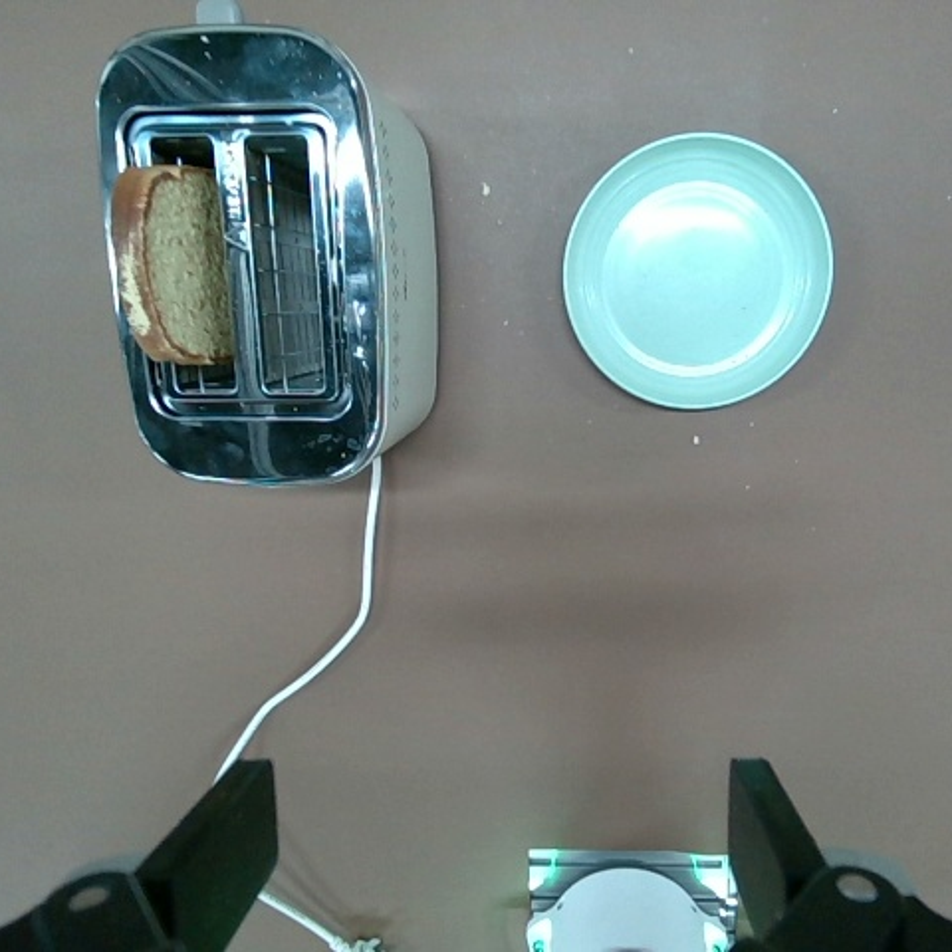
1. If I crop a thin strip at a time from the left side, which of the slice at <165, 207> or the toaster at <316, 159> stays in the picture longer?
the toaster
2. Which side border of the image, left or right, has more space between it and the slice at <165, 207>?
right
